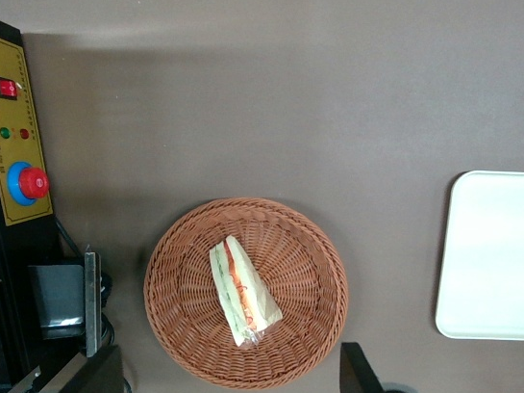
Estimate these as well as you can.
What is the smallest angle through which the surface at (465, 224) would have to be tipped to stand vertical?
89 degrees.
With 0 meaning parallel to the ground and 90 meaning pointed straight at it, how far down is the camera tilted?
82 degrees.
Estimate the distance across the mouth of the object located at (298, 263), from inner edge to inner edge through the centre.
11 inches.
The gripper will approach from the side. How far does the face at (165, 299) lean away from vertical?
31 degrees.
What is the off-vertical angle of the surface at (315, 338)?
31 degrees.
